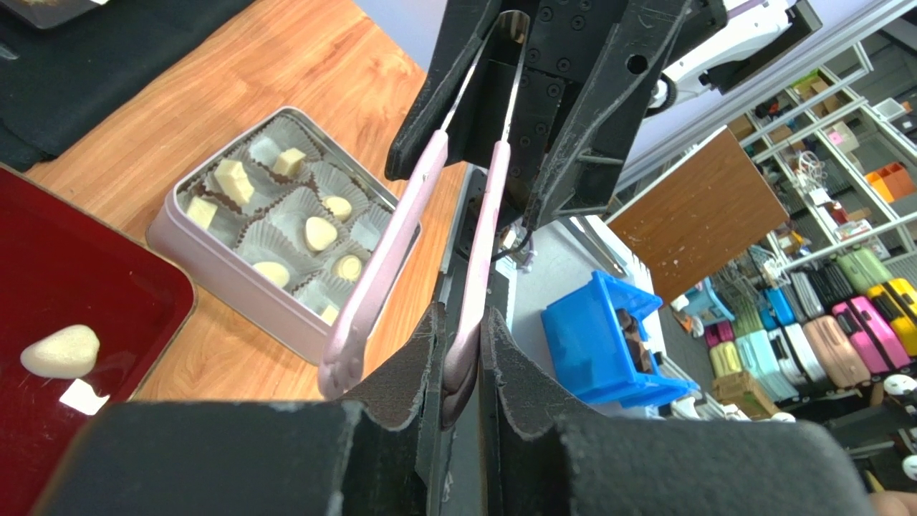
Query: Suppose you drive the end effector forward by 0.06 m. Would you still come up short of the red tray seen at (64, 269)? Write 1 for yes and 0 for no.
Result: 1
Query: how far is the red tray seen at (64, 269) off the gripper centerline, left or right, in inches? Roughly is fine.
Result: left 10
